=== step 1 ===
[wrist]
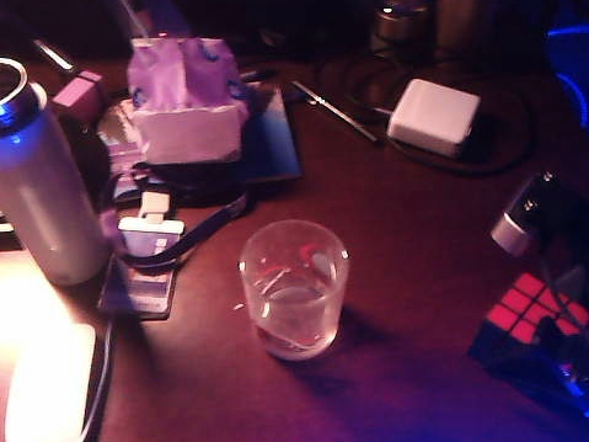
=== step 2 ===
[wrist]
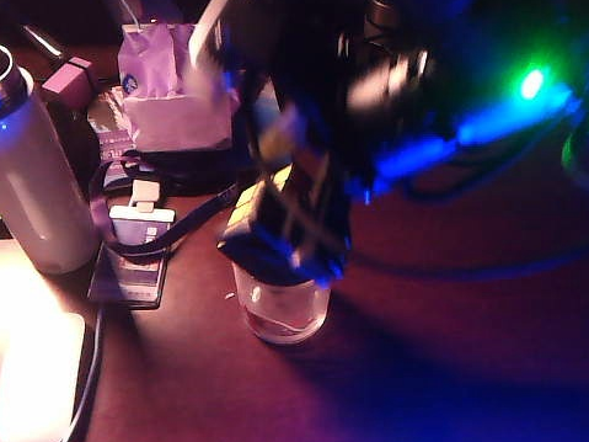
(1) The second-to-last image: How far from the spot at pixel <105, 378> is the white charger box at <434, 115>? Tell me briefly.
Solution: That's roughly 41.6 centimeters.
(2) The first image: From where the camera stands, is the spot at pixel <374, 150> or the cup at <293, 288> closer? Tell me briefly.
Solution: It's the cup at <293, 288>.
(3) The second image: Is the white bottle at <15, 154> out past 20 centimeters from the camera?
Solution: yes
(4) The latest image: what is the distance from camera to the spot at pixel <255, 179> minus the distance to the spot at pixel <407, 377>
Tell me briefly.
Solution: About 12.7 centimeters further away.
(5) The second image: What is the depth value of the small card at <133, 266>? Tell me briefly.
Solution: 49.9 centimeters, roughly.
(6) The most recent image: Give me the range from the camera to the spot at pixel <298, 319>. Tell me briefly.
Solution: It's about 42.8 centimeters away.
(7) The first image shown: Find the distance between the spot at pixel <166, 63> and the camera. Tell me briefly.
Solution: Roughly 56.6 centimeters.
